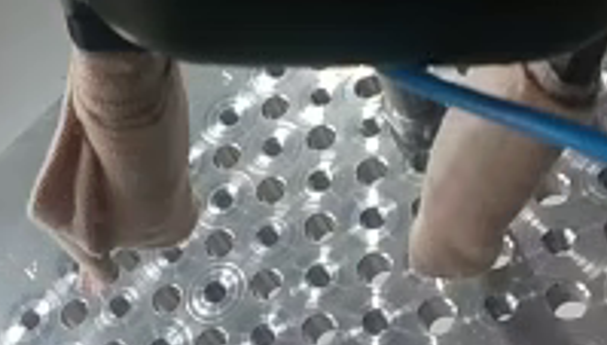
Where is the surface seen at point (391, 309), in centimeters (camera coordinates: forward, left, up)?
(21.6, -2.0, -3.2)

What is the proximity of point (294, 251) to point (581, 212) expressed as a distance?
69 millimetres

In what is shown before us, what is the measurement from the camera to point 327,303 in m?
0.223

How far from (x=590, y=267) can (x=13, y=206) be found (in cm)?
16.9

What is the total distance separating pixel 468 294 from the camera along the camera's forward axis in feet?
0.693

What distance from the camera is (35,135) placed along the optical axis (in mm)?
294

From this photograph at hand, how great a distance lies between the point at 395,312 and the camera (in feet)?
0.707

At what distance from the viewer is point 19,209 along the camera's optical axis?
0.279 metres

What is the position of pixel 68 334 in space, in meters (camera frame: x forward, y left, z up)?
(0.247, 0.063, -0.043)

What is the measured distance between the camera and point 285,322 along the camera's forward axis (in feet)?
0.737

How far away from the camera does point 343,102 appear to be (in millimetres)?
256

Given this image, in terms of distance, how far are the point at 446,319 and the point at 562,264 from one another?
1.10 inches

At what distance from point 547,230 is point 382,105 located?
0.193 feet

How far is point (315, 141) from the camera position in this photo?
0.252m

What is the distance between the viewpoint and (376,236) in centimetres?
22.8

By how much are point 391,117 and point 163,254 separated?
7.1 centimetres

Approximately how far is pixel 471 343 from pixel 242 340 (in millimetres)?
56

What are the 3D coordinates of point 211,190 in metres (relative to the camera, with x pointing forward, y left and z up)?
(0.256, 0.025, -0.005)
